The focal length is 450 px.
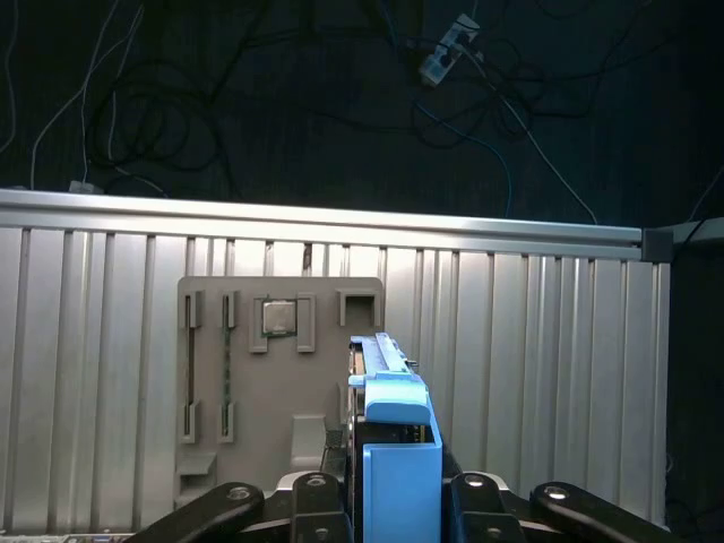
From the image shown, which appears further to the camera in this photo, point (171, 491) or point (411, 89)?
point (411, 89)

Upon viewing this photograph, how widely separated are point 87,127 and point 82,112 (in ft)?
0.147

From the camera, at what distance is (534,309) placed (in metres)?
0.498

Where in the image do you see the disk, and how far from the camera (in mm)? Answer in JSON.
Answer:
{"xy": [394, 398], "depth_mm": 116}

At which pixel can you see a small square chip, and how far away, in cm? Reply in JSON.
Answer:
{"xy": [277, 317], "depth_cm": 44.9}

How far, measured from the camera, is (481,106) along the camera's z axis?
1.370 meters

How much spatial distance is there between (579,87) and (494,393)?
4.194ft

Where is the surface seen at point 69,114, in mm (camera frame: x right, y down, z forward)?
(-823, -457, 1245)

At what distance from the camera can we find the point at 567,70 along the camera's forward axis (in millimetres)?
1389

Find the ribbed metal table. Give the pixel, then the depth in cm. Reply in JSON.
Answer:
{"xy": [543, 373], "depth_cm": 49.6}

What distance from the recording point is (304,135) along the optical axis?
1308 mm

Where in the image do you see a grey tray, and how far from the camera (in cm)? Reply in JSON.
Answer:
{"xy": [282, 385], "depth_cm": 45.6}

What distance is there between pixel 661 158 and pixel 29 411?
1701 millimetres

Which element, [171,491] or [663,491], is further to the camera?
[663,491]

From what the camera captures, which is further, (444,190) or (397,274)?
(444,190)

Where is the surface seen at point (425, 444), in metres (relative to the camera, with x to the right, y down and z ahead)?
(0.017, 0.043, 0.116)

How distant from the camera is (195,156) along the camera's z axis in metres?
1.274

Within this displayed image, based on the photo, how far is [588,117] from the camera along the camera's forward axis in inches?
55.08

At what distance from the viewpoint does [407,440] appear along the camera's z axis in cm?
11.7

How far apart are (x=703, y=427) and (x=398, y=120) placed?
1.377 metres

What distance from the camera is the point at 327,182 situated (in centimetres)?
131.3
